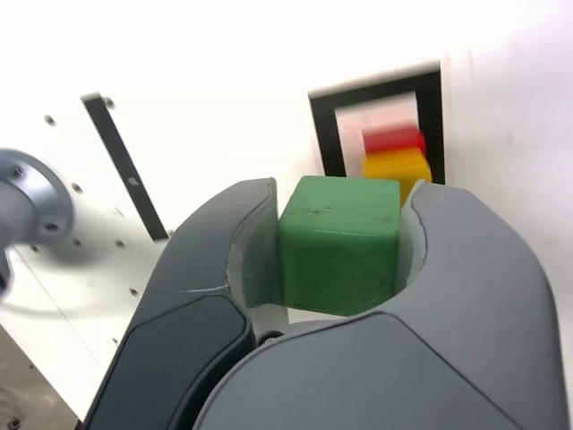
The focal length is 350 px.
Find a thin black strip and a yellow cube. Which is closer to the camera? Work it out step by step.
Thin black strip: pixel (94, 103), depth ~ 29.9 cm
Yellow cube: pixel (405, 166), depth ~ 22.5 cm
Depths: 22.5 < 29.9
Answer: yellow cube
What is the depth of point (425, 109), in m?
0.267
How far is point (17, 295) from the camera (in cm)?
43.4
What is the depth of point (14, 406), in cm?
203.2
